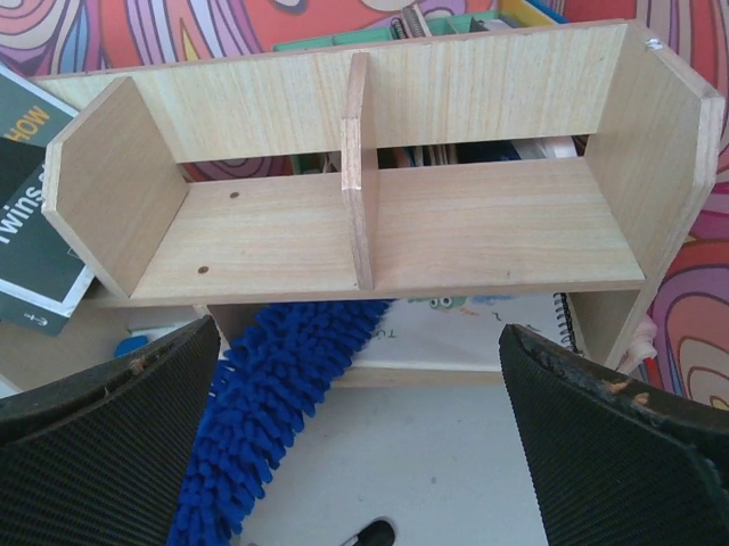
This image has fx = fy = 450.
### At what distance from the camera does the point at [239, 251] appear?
Approx. 36.0 centimetres.

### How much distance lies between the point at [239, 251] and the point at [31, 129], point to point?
Approx. 17.8 centimetres.

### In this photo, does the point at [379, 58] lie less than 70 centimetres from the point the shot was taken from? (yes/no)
Yes.

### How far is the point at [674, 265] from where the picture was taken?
Approx. 44.5 centimetres.

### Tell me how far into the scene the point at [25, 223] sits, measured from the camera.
Approx. 30.4 centimetres.

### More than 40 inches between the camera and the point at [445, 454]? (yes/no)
No.

